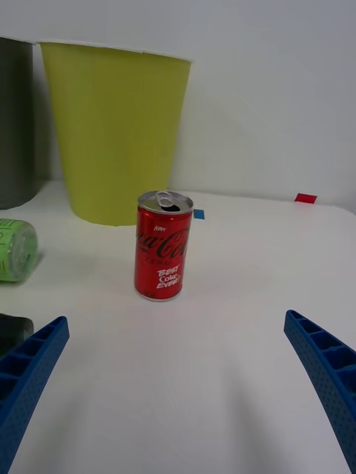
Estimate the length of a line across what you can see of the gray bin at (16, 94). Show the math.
True size ≈ 22.6 cm
Edges: (17, 41), (17, 205)
Apparent size = 205 − 41 = 164 px
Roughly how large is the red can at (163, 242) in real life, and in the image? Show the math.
True size ≈ 11.2 cm
Edges: (160, 300), (166, 191)
Apparent size = √((166 − 160)² + (300 − 191)²) = 109 px
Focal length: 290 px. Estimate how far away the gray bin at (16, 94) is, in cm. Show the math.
Depth = focal length × true size / apparent size = 290 × 22.6 / 164 = 40.0 cm
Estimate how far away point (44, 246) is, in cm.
37.2
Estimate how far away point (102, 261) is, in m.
0.358
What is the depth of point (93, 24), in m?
0.449
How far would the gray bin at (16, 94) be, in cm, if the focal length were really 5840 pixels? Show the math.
Depth = focal length × true size / apparent size = 5840 × 22.6 / 164 = 804.8 cm
